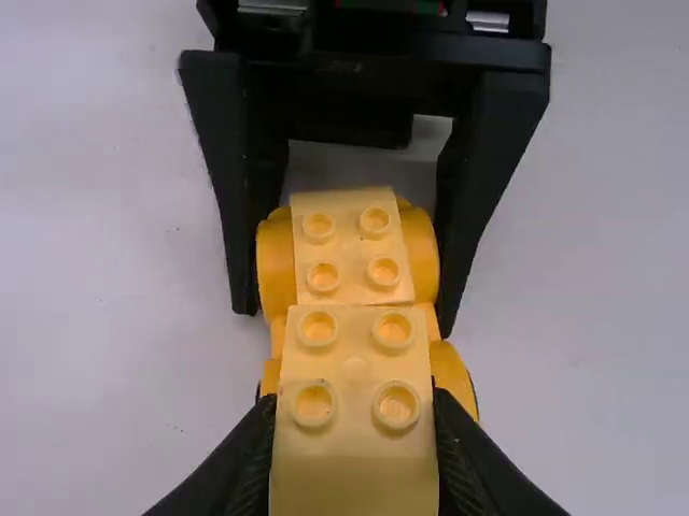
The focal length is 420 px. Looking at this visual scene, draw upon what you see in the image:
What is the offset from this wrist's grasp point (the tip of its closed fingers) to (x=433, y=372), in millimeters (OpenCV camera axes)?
(20, -6, 12)

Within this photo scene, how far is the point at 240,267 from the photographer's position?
0.14m

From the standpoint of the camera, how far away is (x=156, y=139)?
188mm

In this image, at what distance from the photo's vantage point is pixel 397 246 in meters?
0.12

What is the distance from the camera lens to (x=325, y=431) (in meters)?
0.08

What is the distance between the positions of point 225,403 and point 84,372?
0.05 m

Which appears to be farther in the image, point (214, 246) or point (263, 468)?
point (214, 246)

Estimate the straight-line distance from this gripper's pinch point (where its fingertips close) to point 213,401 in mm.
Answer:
64

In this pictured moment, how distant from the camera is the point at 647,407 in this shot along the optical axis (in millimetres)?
140

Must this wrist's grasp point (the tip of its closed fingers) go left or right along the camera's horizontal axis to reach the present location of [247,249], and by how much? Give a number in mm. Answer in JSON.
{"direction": "left", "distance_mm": 34}

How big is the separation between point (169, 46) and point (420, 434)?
0.745ft

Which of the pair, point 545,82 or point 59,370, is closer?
point 545,82

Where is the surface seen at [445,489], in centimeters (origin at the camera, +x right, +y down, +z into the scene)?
(1.7, 4.3, 7.9)

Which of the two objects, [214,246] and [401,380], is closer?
[401,380]

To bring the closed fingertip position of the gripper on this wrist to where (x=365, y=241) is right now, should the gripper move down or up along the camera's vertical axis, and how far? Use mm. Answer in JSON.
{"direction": "up", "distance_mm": 40}

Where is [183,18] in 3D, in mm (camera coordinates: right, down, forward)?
(-93, -133, 228)

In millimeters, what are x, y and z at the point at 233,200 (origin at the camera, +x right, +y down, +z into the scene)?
(-37, -19, 127)

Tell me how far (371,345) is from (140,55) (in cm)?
20.8

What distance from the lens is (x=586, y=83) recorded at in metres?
0.21

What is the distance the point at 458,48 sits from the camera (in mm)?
112

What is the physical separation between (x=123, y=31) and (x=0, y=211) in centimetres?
11.7

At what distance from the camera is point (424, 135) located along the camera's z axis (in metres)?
0.19

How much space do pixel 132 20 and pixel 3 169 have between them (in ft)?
0.35

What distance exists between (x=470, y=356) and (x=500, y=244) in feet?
0.16

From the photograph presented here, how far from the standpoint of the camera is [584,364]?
0.480ft

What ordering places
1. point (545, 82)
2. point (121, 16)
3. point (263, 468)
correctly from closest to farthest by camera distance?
point (263, 468) < point (545, 82) < point (121, 16)

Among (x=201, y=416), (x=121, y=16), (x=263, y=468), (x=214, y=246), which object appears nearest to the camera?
(x=263, y=468)
